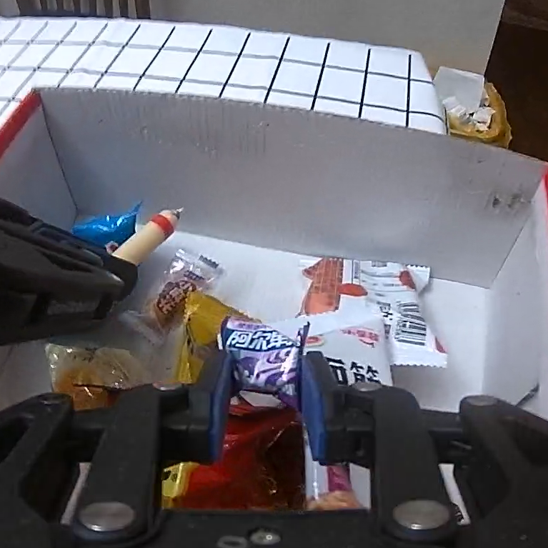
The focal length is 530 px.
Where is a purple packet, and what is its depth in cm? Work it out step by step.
Location: (268, 359)
Endpoints: (255, 392), (267, 325)
Size in pixels = √((267 - 255)² + (392 - 325)²) = 68 px
True size ≈ 2.1 cm
Distance = focal length × true size / size in pixels = 530 × 2.1 / 68 = 16.4 cm
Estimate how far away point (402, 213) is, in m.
0.286
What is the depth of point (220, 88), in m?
0.442
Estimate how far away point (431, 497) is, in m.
0.060
